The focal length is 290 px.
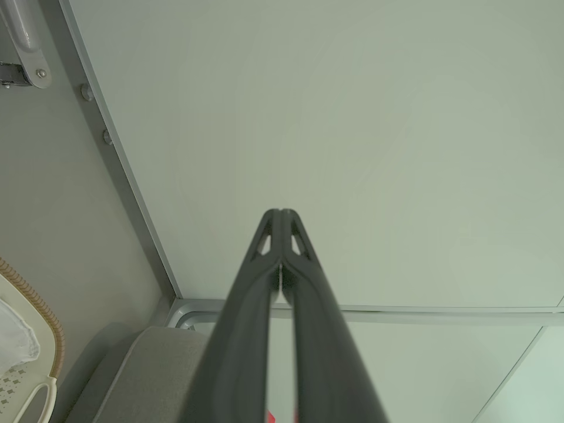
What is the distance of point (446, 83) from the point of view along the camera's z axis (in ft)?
1.614

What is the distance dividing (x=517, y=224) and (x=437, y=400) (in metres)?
0.879

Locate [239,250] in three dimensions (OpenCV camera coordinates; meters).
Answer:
(-0.116, 0.107, 0.790)

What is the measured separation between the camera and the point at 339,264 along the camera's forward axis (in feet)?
2.603

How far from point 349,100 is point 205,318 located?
0.826 metres

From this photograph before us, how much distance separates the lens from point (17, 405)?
34.8cm

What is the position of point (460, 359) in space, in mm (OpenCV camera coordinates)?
(600, 499, 969)

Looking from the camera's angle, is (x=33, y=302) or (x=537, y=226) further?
(x=537, y=226)

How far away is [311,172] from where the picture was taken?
24.81 inches

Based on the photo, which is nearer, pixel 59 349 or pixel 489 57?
pixel 59 349

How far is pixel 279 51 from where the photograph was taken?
1.617 feet

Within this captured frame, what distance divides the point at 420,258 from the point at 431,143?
0.325 meters

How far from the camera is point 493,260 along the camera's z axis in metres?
0.725

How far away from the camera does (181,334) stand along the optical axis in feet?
2.140

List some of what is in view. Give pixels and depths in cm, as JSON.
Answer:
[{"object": "basket", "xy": [40, 318], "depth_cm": 37.8}, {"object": "seat", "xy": [148, 376], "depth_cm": 56.0}]

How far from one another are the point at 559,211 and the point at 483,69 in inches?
15.25

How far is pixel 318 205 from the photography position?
0.681 meters

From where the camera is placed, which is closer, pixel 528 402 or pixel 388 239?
pixel 388 239
